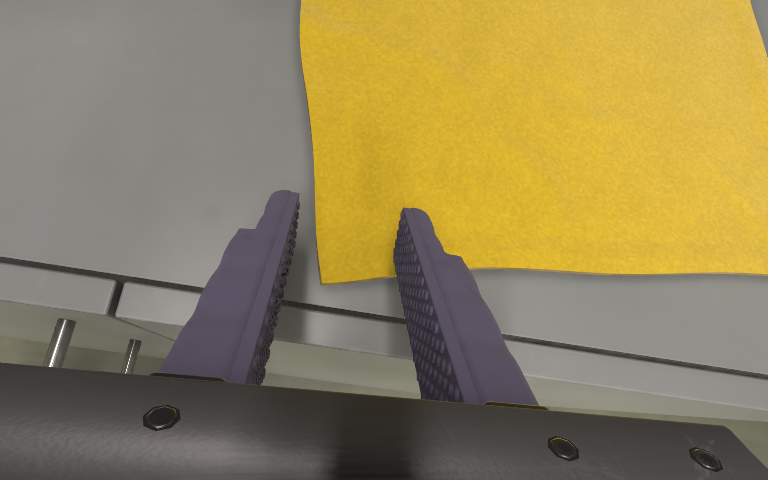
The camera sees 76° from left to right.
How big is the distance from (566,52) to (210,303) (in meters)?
0.29

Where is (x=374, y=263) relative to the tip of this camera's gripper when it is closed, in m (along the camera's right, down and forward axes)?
(0.010, 0.018, 0.049)

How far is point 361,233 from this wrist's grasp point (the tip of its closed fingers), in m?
0.05

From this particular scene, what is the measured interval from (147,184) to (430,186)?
150 mm

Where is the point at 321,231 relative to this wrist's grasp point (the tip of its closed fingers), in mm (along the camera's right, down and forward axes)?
(-17, 1, 49)

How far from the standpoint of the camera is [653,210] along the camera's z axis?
0.29 metres

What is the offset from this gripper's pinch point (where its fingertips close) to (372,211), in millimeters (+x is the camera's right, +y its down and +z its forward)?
(9, -10, 59)

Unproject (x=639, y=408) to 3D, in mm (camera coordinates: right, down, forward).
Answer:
(223, 147, 429)

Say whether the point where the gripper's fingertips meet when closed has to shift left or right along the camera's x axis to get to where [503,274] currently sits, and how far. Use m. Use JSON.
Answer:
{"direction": "right", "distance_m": 0.081}

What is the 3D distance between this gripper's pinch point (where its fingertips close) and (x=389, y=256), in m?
0.06

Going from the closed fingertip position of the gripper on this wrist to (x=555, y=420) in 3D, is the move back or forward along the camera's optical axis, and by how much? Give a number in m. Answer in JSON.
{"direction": "back", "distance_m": 0.127}

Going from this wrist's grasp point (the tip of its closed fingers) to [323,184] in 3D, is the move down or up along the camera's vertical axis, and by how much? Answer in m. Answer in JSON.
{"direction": "up", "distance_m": 0.024}

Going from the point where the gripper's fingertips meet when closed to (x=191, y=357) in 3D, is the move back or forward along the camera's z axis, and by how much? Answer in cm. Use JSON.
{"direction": "back", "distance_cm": 11.2}

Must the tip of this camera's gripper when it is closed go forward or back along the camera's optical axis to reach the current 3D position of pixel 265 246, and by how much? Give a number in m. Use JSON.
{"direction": "back", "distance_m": 0.062}

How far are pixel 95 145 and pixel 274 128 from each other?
0.301 ft

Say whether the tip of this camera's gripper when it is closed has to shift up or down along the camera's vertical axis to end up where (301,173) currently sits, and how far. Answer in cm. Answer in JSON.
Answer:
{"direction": "up", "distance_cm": 3.1}

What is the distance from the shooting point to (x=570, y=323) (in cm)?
27.0

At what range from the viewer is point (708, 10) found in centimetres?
35.1

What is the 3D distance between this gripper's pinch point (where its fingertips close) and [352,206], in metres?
0.06

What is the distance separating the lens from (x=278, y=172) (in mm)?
268
